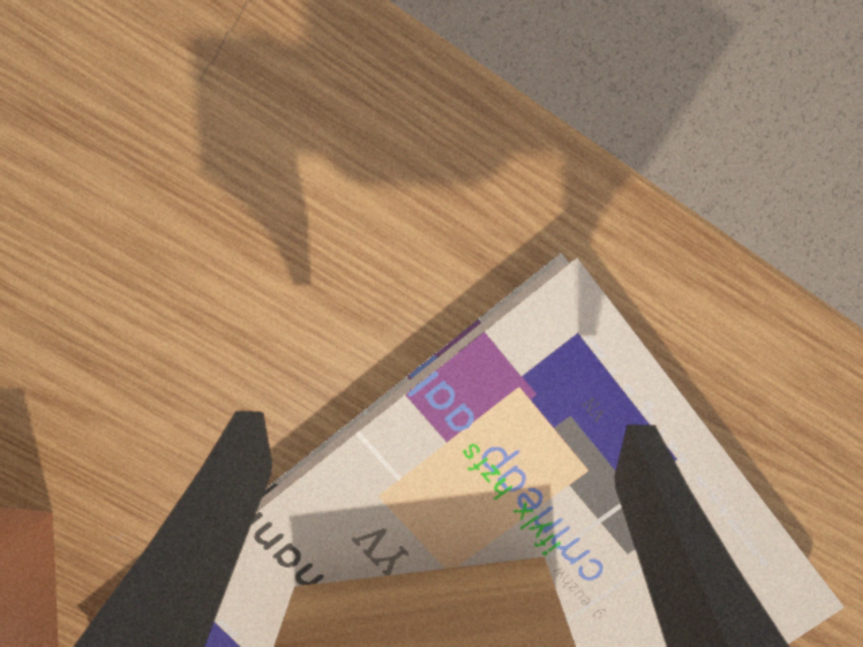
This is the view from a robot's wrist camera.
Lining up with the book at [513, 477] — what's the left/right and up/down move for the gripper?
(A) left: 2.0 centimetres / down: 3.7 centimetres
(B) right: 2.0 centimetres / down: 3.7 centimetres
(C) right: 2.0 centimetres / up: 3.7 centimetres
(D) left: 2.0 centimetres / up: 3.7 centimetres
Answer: B
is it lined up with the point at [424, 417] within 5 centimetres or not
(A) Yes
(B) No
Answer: A
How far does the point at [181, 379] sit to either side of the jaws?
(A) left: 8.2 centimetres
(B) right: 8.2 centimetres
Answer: A
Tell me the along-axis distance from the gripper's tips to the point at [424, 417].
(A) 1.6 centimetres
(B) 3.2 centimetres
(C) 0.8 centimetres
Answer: B
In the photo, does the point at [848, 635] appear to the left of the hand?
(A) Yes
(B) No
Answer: B
